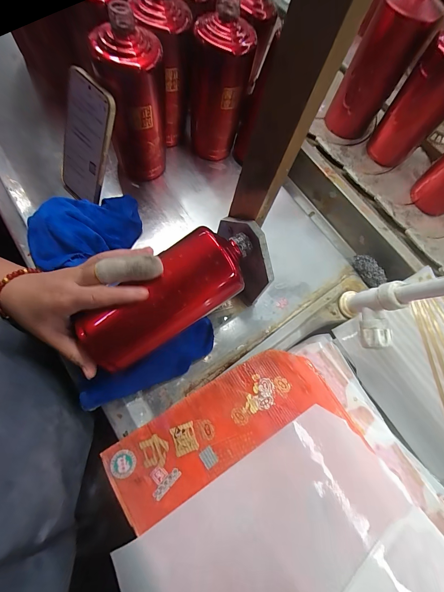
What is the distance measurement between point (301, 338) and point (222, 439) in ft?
0.587

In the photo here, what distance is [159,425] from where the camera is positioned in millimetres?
316

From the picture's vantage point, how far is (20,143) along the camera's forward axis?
405 mm

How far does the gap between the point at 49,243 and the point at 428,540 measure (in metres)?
0.587

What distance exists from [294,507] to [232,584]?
0.095 meters

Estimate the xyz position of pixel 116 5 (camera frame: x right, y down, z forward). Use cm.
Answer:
(-9.8, -27.0, 25.0)

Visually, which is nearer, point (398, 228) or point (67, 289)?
point (67, 289)

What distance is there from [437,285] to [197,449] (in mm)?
315

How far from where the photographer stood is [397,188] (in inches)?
18.69

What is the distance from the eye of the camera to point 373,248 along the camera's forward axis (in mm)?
447

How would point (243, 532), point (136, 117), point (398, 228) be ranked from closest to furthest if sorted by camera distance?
point (243, 532), point (136, 117), point (398, 228)

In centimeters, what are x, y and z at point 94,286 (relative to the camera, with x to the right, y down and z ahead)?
(-12.1, -0.9, 25.4)

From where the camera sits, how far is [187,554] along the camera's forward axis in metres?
0.279

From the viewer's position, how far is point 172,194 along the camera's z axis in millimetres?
452

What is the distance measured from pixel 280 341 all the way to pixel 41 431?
29.0cm

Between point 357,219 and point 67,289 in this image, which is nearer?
point 67,289

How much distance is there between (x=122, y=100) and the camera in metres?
0.313

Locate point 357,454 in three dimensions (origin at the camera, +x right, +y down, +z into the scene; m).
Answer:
(0.169, 0.197, 0.335)

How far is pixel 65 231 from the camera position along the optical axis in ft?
1.127

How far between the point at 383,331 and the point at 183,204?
1.160 ft

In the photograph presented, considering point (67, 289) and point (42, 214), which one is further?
point (42, 214)

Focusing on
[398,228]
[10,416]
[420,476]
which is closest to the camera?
[10,416]

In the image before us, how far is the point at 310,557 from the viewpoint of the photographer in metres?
0.286
